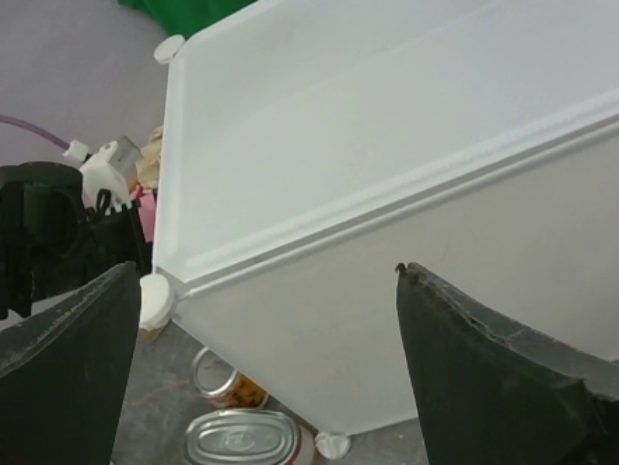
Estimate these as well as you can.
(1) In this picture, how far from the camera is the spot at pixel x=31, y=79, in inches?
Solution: 29.6 inches.
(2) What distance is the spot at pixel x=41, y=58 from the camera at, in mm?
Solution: 751 millimetres.
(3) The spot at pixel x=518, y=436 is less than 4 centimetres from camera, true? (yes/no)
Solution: No.
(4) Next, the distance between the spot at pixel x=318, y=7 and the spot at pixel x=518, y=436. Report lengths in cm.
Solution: 44.2 centimetres.
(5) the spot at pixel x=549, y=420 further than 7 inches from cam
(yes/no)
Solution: No.
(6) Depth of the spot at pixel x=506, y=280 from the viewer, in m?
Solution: 0.373 metres.
